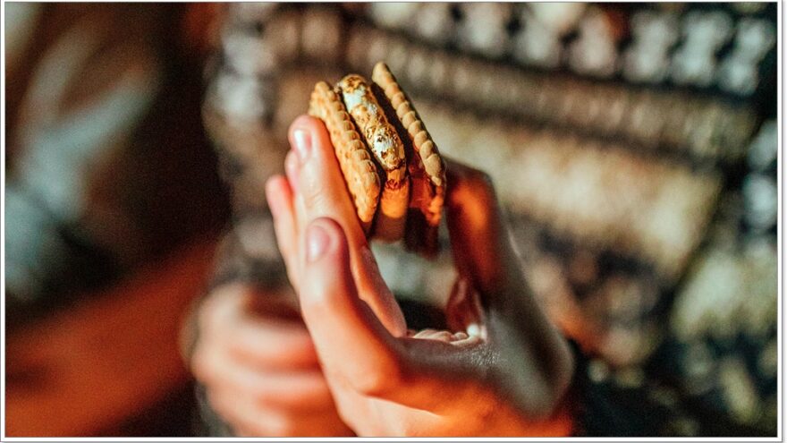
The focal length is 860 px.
I'd like the distance from the camera to the snack held in hand. (in centimetres) Round it. Digits only. -> 25
how far is the snack held in hand near x=384, y=157 from the spot at pixel x=778, y=225 in real life
(in centimetres) Round it. Digits only. -> 19
the depth at the spot at pixel x=598, y=149? (in centimetres) Round it. Digits only. -> 37
need distance the spot at pixel x=536, y=347 to the spot at pixel x=598, y=149
(in centimetres) Round it. Digits only. -> 12
How far back from the lens is the spot at pixel x=536, y=347? (in centimetres) Round it. Digits only. -> 29
From this vantage point, how far off is the spot at pixel x=497, y=367? (in centimetres) Round it. Digits only. -> 27
What's the range from the camera to the spot at pixel x=778, y=225? (in centimetres) Round it. Digits only. -> 35
